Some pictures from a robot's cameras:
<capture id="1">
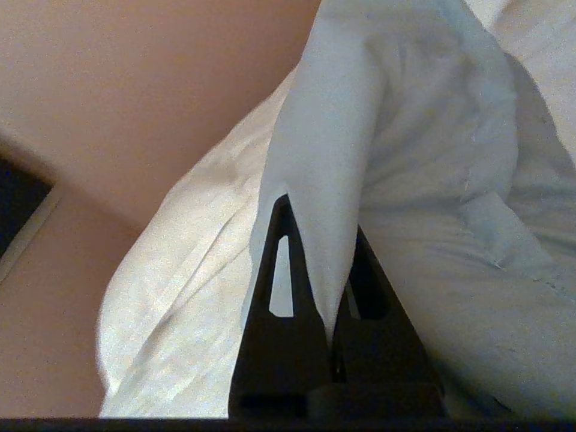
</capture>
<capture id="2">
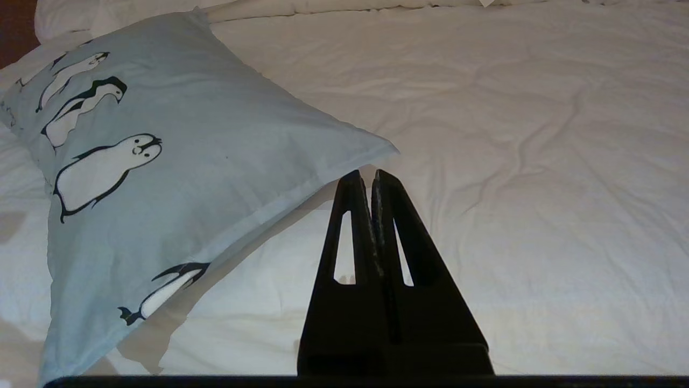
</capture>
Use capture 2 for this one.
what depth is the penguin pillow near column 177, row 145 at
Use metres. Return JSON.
{"value_m": 0.34}
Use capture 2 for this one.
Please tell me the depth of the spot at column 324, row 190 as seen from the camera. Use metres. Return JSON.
{"value_m": 0.47}
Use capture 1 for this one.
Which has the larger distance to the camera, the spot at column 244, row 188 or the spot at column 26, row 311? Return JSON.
{"value": "spot at column 26, row 311"}
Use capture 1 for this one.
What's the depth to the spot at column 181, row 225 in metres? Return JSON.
{"value_m": 1.22}
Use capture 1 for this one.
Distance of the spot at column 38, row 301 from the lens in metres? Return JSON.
{"value_m": 2.12}
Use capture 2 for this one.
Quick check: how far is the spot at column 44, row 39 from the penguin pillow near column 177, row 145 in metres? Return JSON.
{"value_m": 1.02}
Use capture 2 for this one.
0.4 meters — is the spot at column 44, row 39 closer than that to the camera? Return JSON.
{"value": false}
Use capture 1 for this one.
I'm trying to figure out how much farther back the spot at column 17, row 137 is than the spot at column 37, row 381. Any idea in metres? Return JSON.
{"value_m": 0.42}
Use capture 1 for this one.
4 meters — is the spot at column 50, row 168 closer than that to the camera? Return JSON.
{"value": true}
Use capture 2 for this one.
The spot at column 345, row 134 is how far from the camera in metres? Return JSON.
{"value_m": 0.38}
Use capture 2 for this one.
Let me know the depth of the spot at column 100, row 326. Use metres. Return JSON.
{"value_m": 0.29}
